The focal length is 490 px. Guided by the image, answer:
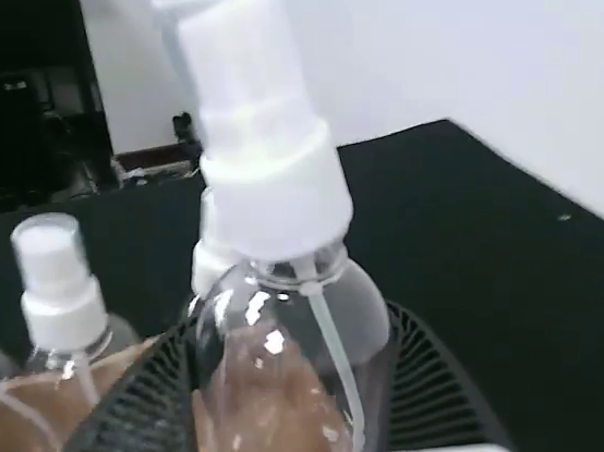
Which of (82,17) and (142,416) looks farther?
(82,17)

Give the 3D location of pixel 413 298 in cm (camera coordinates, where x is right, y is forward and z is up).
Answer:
(7.6, 33.6, -5.0)

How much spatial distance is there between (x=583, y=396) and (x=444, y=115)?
368mm

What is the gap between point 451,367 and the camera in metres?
0.10

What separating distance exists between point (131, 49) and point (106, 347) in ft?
5.38

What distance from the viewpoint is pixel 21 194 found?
175.8 centimetres

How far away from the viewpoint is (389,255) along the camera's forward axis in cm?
36.9

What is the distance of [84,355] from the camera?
6.78 inches

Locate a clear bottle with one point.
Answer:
[285, 338]

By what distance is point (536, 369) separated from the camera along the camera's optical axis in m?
0.29

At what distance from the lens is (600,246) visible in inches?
14.72

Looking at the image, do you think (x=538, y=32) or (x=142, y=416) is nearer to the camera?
(x=142, y=416)

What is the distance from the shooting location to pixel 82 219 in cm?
37.8

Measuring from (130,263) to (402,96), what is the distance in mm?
416

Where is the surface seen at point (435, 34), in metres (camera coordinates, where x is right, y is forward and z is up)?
(0.147, 0.546, 0.211)

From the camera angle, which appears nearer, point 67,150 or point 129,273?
point 129,273

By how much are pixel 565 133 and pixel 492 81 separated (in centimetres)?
9.5

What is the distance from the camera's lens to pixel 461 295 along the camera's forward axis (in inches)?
13.37
